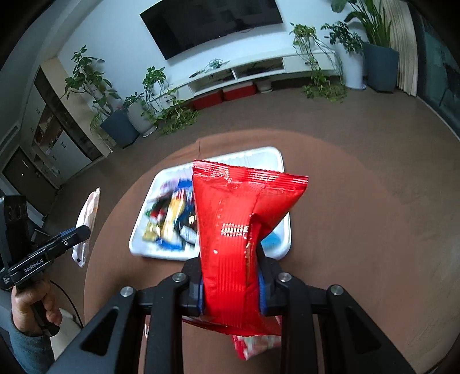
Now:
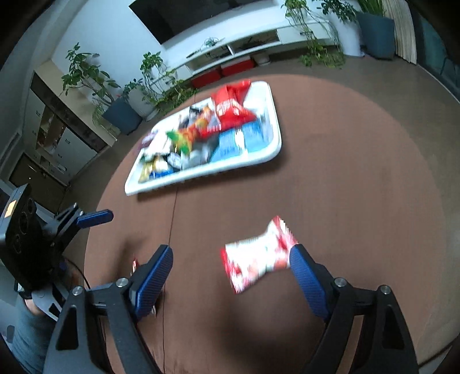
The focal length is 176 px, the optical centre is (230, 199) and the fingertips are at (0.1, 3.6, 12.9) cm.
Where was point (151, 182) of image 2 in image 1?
[159, 251]
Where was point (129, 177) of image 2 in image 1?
[133, 234]
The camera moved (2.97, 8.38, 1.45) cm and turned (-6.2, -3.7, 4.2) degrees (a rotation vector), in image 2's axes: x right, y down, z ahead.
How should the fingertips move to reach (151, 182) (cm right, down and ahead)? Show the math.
Same point in image 1: (159, 251)
Lens distortion: too large to triangulate
Depth ≈ 26.0 cm
Right of the camera ≈ -12.6 cm
Down from the camera ≈ -2.7 cm
From the fingertips = (right, down, depth) − fingertips = (-12.6, -2.7, 26.0) − (0.1, 3.6, 12.9) = (-12.7, -6.3, 13.1) cm
If I closed now, would that point be between the fingertips? no
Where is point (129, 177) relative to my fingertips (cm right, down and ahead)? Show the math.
Same point in image 1: (133, 234)
Lens distortion: too large to triangulate
Depth ≈ 28.3 cm
Right of the camera ≈ -18.7 cm
Down from the camera ≈ -4.0 cm
From the fingertips = (right, down, depth) − fingertips = (-18.7, -4.0, 28.3) − (0.1, 3.6, 12.9) = (-18.8, -7.6, 15.4) cm
If I closed now, would that point be between the fingertips? no
